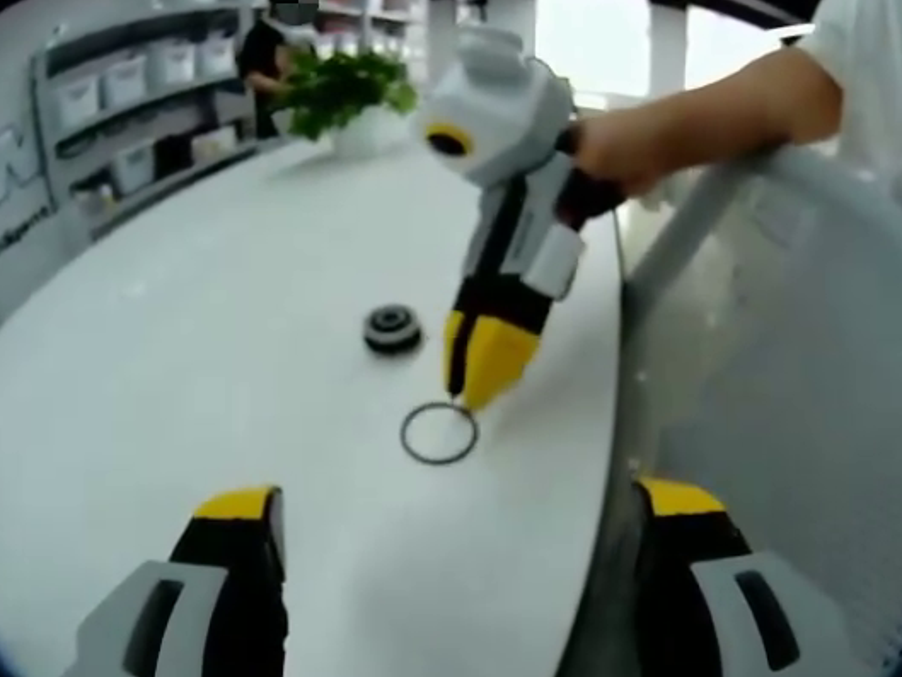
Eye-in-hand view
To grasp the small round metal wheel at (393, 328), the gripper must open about 0.041 metres.
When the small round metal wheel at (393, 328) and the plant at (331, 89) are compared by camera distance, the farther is the plant.
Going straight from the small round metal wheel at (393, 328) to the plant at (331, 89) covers 0.694 metres.
